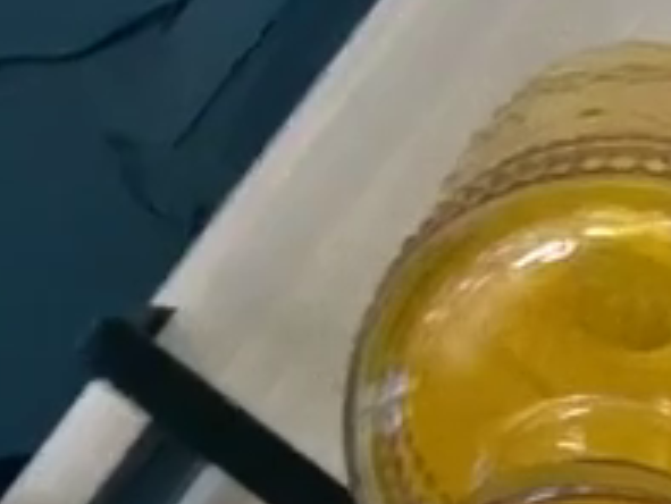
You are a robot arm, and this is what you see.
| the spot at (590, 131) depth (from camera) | 137 mm. |
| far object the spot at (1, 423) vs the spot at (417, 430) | The spot at (1, 423). |
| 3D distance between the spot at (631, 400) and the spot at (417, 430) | 23 mm. |
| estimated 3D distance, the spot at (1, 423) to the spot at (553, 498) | 1259 mm. |
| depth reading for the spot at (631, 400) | 110 mm. |
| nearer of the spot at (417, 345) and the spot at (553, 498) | The spot at (553, 498). |
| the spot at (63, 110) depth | 1286 mm. |
